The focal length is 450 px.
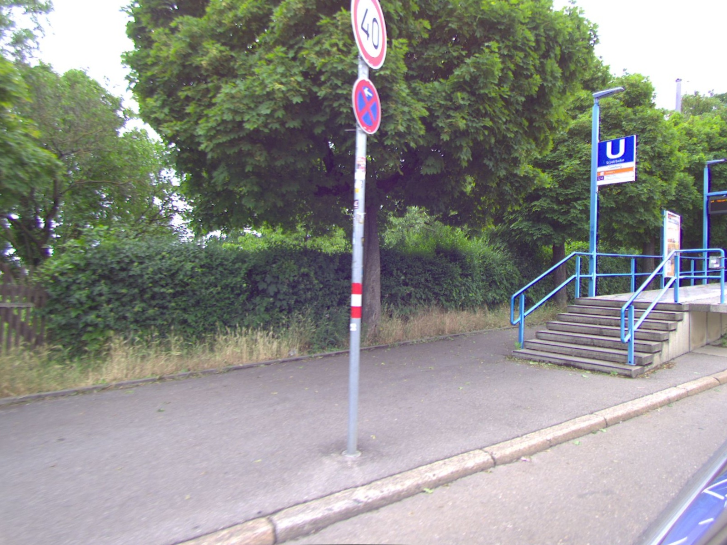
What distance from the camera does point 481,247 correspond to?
1262 cm

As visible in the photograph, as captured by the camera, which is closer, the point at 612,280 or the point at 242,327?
the point at 242,327

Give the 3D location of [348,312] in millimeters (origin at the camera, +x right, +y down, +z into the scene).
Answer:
(-329, 828, 9773)

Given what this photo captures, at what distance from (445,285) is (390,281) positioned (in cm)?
224

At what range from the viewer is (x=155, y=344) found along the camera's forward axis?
21.7 feet

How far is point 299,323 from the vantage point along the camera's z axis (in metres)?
8.03

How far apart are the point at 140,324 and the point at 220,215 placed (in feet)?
9.95

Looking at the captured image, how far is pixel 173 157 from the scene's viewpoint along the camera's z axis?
22.6 feet

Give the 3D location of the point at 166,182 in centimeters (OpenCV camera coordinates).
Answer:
(-432, -191, 981)

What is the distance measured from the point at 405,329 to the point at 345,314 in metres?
1.57

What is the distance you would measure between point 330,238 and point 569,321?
8021 mm

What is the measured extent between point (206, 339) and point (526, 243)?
1102 cm

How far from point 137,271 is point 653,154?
12685mm

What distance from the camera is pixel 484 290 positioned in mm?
12217

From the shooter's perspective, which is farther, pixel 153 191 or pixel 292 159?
pixel 153 191

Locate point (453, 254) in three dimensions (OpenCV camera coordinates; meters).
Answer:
(2.29, -0.45, 11.54)

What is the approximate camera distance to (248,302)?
776cm

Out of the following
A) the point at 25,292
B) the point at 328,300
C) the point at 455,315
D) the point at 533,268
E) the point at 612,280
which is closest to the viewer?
the point at 25,292

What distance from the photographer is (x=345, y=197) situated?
8.47 m

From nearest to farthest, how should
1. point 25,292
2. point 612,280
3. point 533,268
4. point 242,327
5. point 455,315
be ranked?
point 25,292 < point 242,327 < point 455,315 < point 533,268 < point 612,280

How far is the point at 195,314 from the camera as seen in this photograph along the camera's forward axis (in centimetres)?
690

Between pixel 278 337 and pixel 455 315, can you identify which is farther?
pixel 455 315

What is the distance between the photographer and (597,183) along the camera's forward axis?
11.6 m
